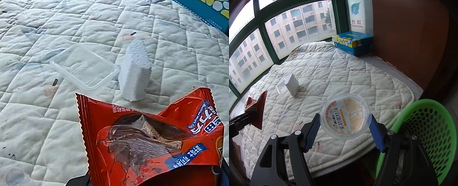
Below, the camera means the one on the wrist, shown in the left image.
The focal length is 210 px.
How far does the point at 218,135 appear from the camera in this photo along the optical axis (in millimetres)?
100

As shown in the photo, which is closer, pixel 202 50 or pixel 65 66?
pixel 65 66

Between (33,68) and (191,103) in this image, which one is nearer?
(191,103)

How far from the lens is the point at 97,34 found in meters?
0.384

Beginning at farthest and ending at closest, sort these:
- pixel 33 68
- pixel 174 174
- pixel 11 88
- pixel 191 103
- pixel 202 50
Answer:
pixel 202 50
pixel 33 68
pixel 11 88
pixel 191 103
pixel 174 174

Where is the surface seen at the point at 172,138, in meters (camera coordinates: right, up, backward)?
(0.030, -0.024, -0.105)

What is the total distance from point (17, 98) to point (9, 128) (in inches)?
1.89

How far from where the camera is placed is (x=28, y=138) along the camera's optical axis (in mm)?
238

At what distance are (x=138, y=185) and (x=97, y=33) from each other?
13.32 inches

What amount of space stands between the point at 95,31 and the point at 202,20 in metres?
0.284

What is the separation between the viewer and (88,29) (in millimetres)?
392

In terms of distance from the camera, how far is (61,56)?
0.336 metres

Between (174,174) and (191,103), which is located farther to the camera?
(191,103)

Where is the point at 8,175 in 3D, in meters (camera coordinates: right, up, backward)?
(-0.123, -0.088, -0.205)

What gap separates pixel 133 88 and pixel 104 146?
0.553 ft

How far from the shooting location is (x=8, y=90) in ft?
0.924

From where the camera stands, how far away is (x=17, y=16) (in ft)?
1.304

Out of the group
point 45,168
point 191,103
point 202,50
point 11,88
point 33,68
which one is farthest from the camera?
point 202,50

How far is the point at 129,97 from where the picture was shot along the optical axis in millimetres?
281

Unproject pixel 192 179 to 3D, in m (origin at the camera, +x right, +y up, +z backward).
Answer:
(0.036, -0.042, -0.091)

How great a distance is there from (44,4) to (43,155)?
1.181 feet

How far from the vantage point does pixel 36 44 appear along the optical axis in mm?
352
